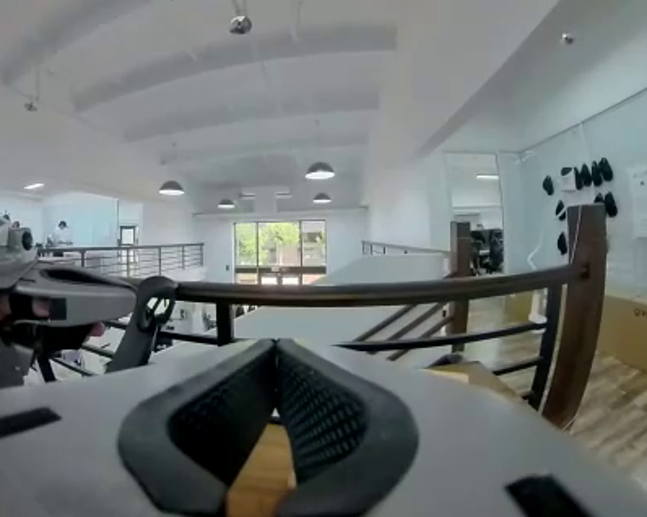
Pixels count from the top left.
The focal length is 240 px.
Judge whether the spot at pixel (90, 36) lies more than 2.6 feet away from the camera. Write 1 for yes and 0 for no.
1
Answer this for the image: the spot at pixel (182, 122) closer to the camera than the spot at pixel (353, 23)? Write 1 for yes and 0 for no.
0
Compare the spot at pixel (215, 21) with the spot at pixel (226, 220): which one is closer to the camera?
The spot at pixel (215, 21) is closer.
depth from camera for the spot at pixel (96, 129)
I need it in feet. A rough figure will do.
11 feet, roughly.
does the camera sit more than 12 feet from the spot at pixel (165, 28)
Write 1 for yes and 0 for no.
0
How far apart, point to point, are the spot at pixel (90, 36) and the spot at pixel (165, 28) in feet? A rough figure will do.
The distance is about 3 feet.
